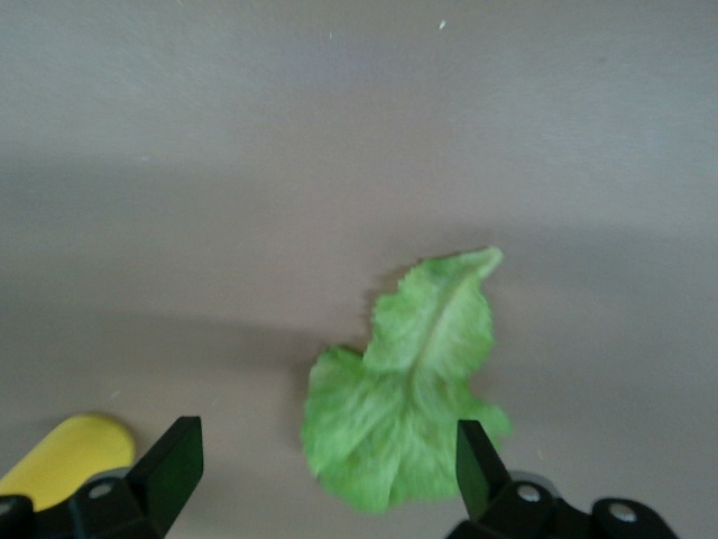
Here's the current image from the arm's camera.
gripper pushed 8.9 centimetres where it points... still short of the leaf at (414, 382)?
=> no
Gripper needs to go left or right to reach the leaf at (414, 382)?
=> Right!
